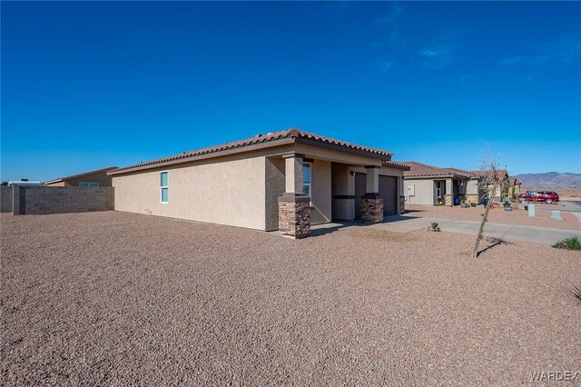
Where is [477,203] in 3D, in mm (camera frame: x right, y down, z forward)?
(19471, 1084, 29781)

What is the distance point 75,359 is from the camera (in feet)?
9.60

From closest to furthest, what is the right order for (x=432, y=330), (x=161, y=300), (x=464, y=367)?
(x=464, y=367) < (x=432, y=330) < (x=161, y=300)

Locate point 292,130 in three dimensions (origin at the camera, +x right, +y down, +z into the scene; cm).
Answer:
(7, -204, 926)

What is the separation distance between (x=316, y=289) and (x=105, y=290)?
3574mm

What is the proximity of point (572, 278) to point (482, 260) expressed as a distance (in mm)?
1636

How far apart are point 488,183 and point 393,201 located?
11145 mm

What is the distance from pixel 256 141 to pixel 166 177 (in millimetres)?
8695

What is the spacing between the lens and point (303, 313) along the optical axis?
4.09 metres

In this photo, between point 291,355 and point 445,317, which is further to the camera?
point 445,317

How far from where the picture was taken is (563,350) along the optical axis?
10.6ft

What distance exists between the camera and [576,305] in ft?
14.5

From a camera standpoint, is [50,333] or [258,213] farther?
[258,213]

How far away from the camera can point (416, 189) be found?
2881cm

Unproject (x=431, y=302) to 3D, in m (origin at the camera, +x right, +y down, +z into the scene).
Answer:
(2.24, 1.72, 4.55)

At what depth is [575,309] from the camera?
4.29 meters

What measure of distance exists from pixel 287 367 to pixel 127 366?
159cm

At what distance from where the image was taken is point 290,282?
542 centimetres

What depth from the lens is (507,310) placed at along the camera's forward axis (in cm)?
426

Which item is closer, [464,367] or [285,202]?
[464,367]

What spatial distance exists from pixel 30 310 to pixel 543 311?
24.2 ft

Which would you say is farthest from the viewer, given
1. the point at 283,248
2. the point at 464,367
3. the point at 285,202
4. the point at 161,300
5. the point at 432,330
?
the point at 285,202

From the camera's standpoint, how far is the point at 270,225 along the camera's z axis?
10.8 meters
